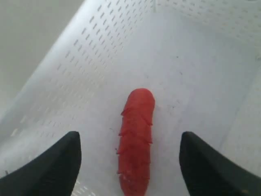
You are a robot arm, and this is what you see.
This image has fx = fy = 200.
The sausage at (136, 110), left or right of the fingertips, and how much?
Roughly 0.5 centimeters to the right.
By how much should the gripper move forward to bring its tips level with the sausage at (136, 110)?
About 6.0 centimeters along the axis.
